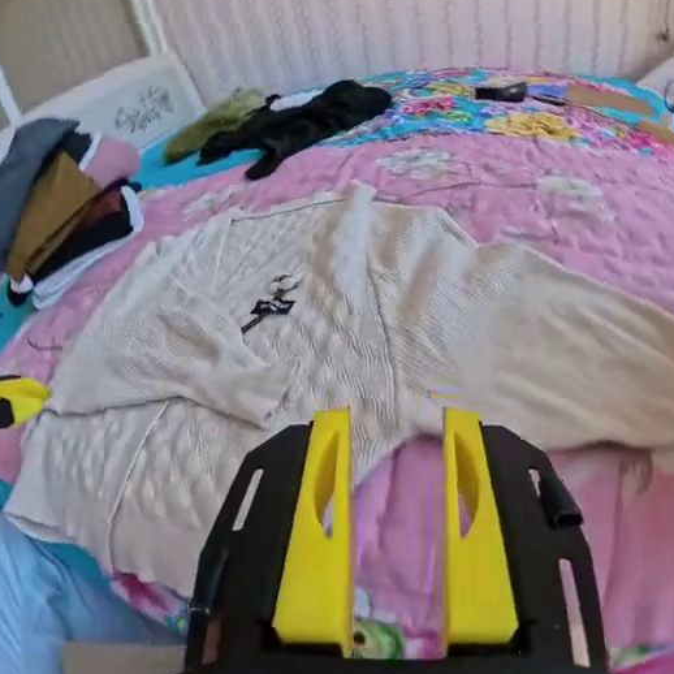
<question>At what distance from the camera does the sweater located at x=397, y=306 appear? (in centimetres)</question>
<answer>33.1 cm.</answer>
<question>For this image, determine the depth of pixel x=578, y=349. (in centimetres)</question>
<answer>It's 25.1 cm away.</answer>
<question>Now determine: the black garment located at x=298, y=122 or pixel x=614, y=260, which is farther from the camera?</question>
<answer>My answer is the black garment located at x=298, y=122.</answer>
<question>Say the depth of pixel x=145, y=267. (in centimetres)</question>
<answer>Maybe 54.4 cm.</answer>
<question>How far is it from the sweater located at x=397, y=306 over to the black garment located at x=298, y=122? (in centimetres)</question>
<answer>Just about 77.7 cm.</answer>
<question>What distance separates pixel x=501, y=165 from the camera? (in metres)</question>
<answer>It's about 0.514 m away.</answer>
